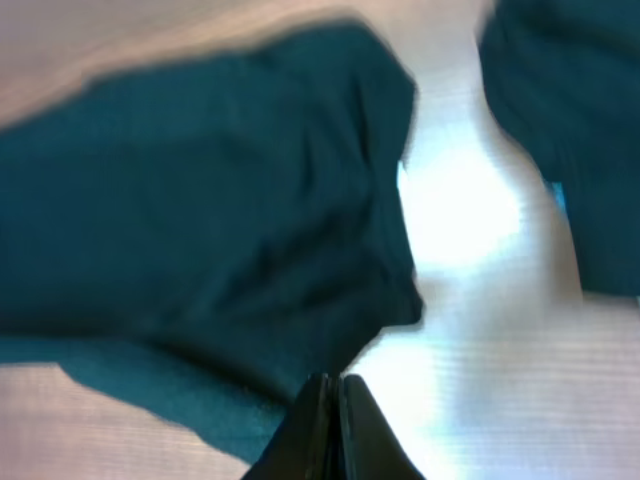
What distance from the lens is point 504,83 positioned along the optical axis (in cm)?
27.5

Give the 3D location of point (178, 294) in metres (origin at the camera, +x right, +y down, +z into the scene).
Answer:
(-0.150, 0.057, 0.464)

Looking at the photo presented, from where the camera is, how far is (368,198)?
398mm

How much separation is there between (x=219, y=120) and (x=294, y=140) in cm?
9.2

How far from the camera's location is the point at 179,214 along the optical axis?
18.57 inches

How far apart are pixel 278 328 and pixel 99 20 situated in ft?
1.298

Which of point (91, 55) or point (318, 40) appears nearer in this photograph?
point (318, 40)

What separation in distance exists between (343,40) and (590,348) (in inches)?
13.90

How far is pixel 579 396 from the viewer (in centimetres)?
34.8

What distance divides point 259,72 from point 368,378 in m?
0.320

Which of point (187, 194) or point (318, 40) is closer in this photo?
point (318, 40)

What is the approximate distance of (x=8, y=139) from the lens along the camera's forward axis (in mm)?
569

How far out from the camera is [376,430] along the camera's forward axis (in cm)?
6.6

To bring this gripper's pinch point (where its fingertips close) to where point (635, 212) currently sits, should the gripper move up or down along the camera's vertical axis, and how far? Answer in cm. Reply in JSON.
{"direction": "up", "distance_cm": 4.9}

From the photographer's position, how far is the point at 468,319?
380 millimetres

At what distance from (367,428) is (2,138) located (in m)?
0.679

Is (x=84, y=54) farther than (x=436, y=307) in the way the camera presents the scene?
Yes

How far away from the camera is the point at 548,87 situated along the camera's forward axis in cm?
25.4

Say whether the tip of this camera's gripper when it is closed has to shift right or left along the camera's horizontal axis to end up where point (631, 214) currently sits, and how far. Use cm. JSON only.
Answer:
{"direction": "right", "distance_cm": 16.7}

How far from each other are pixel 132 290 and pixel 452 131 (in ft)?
1.238

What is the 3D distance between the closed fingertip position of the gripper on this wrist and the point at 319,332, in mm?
317

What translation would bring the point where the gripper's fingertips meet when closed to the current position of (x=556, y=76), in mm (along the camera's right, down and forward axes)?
(137, -131, 153)

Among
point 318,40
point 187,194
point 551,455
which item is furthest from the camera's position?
point 187,194

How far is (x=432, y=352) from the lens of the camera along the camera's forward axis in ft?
1.277

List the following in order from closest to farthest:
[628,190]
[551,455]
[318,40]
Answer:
[628,190]
[551,455]
[318,40]

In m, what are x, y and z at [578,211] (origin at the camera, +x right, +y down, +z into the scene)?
(0.151, -0.017, 0.247)

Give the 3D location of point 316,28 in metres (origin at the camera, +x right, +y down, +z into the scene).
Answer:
(-0.003, -0.210, 0.428)
